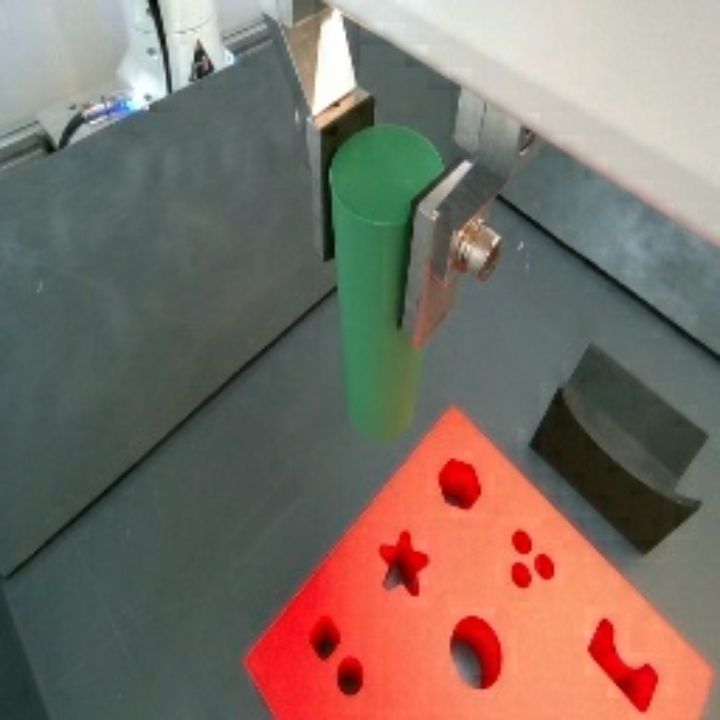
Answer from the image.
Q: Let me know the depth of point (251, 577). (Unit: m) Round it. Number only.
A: 0.36
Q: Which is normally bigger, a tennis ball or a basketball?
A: A basketball
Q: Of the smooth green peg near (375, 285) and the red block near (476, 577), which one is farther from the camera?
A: red block
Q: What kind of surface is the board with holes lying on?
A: A flat, dark gray surface
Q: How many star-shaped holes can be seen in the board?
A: One
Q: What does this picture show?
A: A robot gripper holds a green cylinder above a gray surface, near a red board with variously shaped holes and a dark block with a curved cutout.
